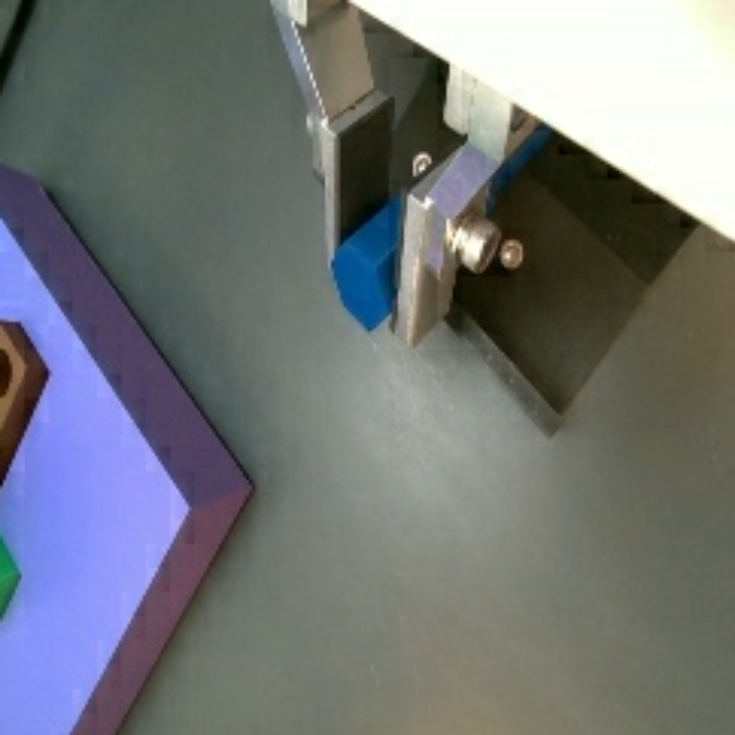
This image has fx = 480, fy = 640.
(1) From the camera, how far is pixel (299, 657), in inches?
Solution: 9.7 in
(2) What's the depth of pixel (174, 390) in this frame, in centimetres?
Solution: 26.0 cm
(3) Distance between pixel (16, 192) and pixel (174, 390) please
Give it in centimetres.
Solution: 14.1 cm
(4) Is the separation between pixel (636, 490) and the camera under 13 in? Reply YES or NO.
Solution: YES
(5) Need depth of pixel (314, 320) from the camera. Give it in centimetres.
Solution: 24.7 cm
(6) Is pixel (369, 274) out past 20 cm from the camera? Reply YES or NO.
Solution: NO
